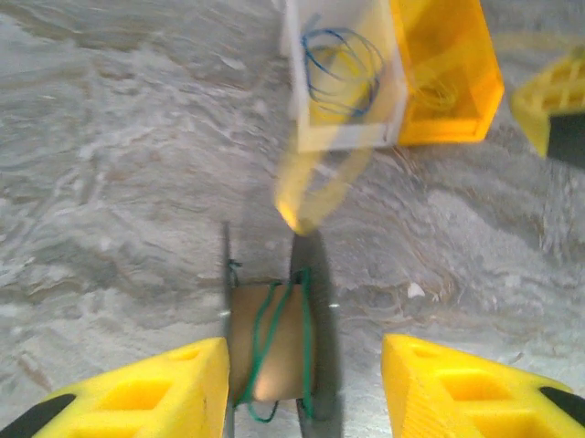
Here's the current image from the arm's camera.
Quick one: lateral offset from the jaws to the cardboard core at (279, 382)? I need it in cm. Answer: 1.5 left
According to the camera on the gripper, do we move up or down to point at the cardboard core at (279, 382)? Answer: down
